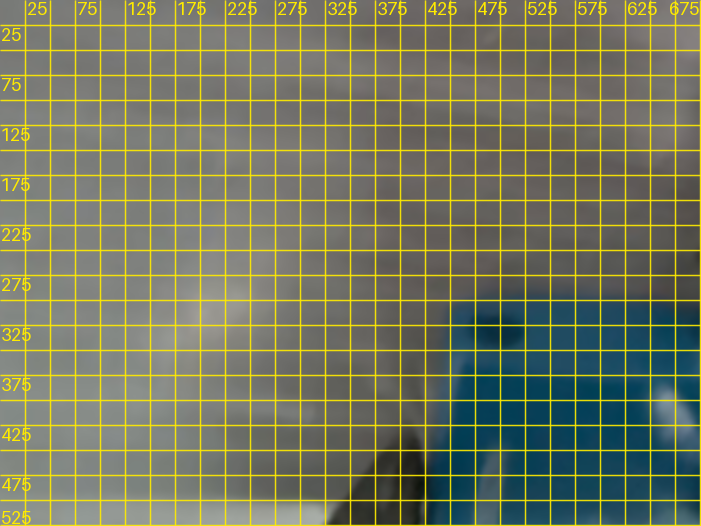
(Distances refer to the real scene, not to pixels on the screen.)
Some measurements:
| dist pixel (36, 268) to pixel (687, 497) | 9 cm |
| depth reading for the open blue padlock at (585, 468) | 8 cm |
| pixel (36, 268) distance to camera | 10 cm |
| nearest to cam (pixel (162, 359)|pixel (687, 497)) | pixel (687, 497) |
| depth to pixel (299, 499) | 11 cm |
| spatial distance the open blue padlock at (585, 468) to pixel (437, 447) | 2 cm |
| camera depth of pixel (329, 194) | 9 cm |
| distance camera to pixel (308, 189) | 9 cm |
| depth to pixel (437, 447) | 9 cm |
